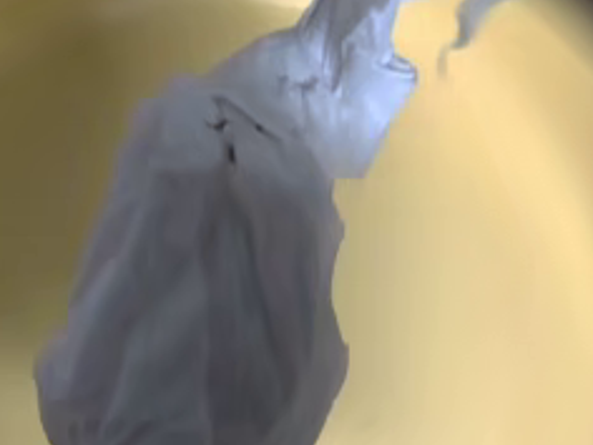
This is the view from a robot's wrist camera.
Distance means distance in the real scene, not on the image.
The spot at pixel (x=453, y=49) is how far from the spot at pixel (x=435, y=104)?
about 1.2 centimetres
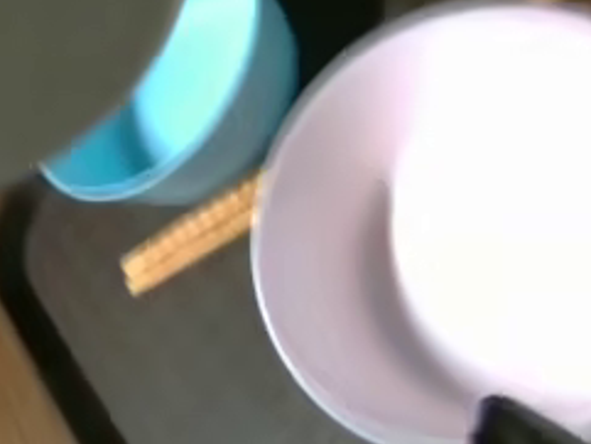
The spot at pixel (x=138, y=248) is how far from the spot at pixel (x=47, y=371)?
about 6.7 centimetres
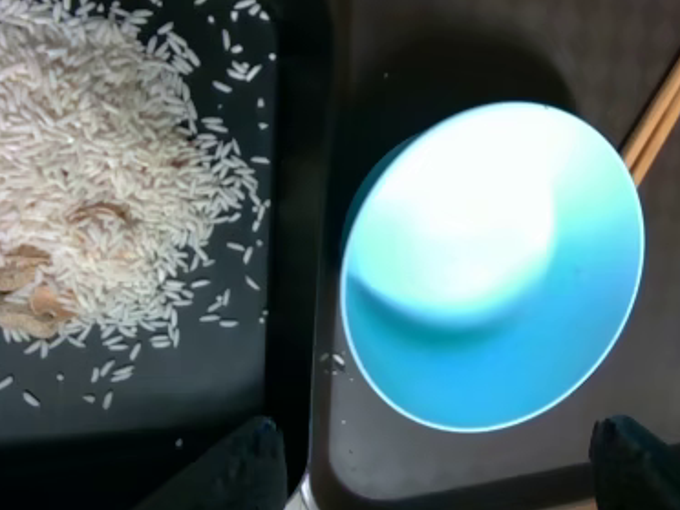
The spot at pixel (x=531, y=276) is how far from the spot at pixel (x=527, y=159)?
about 5.3 centimetres
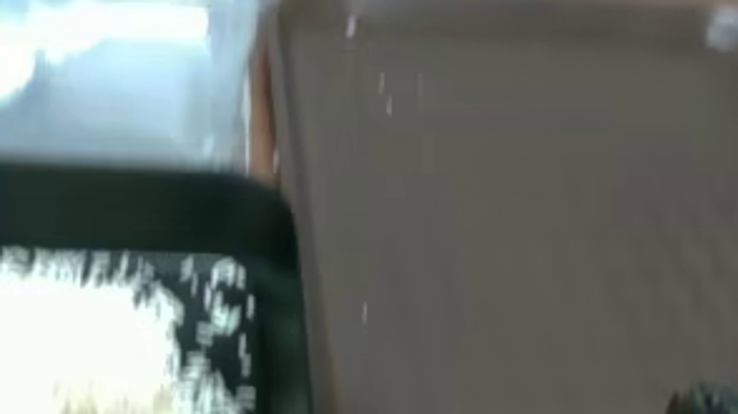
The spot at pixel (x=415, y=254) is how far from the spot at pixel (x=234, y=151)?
about 8.7 centimetres
